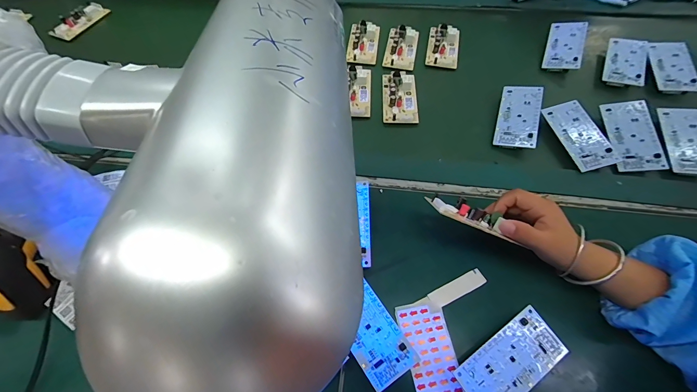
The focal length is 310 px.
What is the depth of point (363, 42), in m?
0.581
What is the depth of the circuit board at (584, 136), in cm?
46.1
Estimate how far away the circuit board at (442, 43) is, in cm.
57.9
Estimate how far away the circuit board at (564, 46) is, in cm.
56.5
